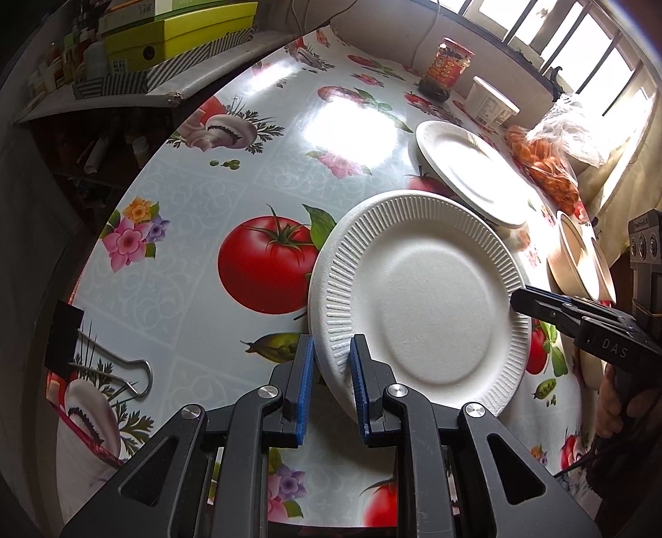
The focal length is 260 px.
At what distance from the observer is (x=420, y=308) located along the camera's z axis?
0.505 ft

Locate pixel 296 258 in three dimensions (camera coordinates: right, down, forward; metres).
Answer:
(-0.021, -0.012, 0.159)

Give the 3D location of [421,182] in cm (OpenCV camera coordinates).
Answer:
(9.1, -9.4, 22.6)

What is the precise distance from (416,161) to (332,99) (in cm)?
13.2

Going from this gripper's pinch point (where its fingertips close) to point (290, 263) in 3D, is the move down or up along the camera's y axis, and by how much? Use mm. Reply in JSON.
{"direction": "up", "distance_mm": 43}

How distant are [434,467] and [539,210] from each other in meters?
0.45

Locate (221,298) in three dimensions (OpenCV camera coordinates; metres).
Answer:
(-0.062, 0.012, 0.137)

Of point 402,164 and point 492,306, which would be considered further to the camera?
point 402,164

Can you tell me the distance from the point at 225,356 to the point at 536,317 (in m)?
0.21

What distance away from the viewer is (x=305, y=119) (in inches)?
8.89

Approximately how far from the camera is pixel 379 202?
0.16 meters

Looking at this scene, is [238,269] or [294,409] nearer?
[294,409]

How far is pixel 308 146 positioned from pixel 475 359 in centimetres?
22.0

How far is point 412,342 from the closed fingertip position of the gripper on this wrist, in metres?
0.05

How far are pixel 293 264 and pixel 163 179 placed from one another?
12.6 centimetres

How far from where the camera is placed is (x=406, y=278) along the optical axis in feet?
0.52

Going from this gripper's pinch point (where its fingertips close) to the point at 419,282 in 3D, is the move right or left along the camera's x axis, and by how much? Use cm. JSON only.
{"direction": "right", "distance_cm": 6.0}

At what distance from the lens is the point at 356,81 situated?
1.013 ft

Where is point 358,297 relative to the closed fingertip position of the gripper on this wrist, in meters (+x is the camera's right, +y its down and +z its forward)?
(0.017, -0.023, 0.013)

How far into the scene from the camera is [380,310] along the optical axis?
14.7 centimetres

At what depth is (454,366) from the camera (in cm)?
14.5

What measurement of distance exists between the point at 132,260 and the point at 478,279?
248 millimetres

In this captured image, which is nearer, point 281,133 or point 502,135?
point 281,133

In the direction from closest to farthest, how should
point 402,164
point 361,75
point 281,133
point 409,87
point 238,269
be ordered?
point 238,269 < point 281,133 < point 402,164 < point 361,75 < point 409,87

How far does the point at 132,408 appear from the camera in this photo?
0.10 m

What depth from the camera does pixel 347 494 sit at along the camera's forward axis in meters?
0.10

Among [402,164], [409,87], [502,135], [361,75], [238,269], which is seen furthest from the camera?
[502,135]
